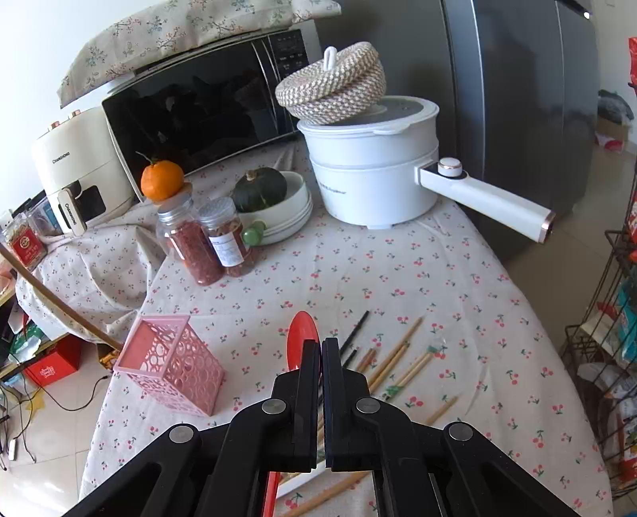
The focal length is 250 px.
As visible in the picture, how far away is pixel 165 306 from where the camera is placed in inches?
17.84

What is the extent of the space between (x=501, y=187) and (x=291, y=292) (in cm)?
50.5

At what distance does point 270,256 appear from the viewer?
496 mm

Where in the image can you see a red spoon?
(303, 338)

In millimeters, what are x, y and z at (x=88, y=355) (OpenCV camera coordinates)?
(-872, 332, 815)

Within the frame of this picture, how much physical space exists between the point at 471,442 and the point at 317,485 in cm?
22.4

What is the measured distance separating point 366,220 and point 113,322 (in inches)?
27.43

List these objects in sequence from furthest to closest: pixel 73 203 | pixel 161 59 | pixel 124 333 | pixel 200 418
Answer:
pixel 124 333, pixel 73 203, pixel 161 59, pixel 200 418

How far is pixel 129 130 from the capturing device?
464 millimetres

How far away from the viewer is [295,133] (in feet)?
2.08

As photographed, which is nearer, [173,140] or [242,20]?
[242,20]

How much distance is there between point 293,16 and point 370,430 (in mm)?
685

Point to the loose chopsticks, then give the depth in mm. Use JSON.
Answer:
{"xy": [396, 356], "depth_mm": 308}

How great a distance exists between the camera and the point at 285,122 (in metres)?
0.61

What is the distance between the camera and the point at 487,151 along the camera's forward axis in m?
0.47

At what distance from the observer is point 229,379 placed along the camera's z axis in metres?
0.33

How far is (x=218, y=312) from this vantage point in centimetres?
42.1

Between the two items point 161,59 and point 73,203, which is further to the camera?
point 73,203

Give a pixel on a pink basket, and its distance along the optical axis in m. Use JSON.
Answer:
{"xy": [171, 366], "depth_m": 0.244}

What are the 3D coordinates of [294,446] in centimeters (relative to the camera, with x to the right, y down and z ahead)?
(-0.6, 4.5, 6.4)
